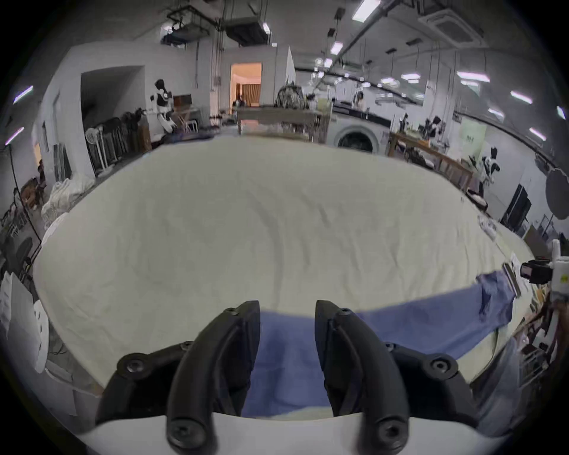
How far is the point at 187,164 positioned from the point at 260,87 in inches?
246.42

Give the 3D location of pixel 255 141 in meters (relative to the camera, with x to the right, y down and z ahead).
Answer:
(-0.158, -0.475, 0.838)

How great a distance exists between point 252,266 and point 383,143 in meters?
1.68

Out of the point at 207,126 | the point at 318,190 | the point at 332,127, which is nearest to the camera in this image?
the point at 318,190

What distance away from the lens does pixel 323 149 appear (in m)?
0.84

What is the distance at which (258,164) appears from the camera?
545 mm

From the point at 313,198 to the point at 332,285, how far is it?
0.24 meters

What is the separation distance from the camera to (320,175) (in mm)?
527

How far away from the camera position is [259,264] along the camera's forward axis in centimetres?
25.2

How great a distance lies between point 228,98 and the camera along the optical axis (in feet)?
15.55

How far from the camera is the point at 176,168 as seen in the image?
0.48 metres

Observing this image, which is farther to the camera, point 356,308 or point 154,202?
point 154,202

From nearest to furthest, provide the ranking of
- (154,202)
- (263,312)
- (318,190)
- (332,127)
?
1. (263,312)
2. (154,202)
3. (318,190)
4. (332,127)

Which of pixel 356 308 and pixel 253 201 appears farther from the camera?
pixel 253 201

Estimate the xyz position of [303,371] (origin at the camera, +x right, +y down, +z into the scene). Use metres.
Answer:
(0.022, 0.166, 0.149)

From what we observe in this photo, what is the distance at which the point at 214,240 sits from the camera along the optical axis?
272mm

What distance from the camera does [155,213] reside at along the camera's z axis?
0.30 m

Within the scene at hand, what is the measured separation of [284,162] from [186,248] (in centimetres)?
46.6

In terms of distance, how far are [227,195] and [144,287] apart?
26.4 centimetres

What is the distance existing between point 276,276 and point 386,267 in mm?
199

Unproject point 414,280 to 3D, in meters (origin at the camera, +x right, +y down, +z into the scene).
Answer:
(0.244, 0.099, 0.248)

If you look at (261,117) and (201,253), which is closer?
(201,253)

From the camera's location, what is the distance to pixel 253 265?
9.83 inches
